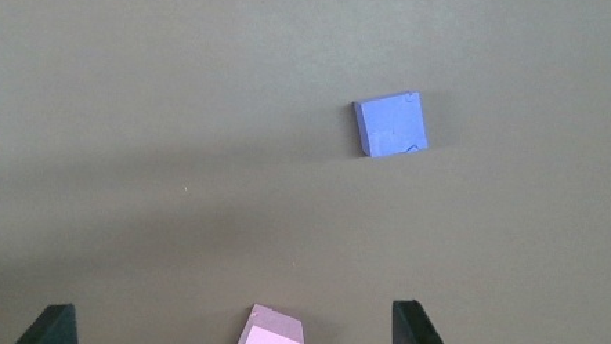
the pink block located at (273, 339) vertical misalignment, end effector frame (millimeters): down by 224
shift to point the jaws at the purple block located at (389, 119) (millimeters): right by 136, up by 9
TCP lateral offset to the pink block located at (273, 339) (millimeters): right by 16
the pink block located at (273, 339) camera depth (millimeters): 565
